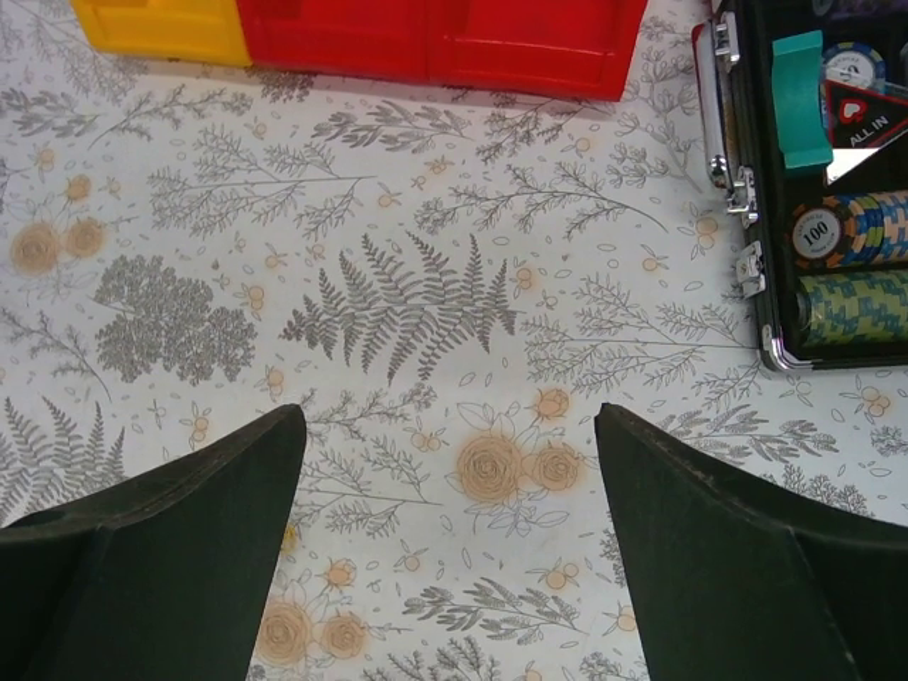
| fingertip plane to the case at column 732, row 46 | 10.1 in |
| closer object to fingertips the yellow bin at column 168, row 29 vs the floral table cover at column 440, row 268 | The floral table cover |
| left/right shift for the case at column 732, row 46 | 6.3 in to the right |
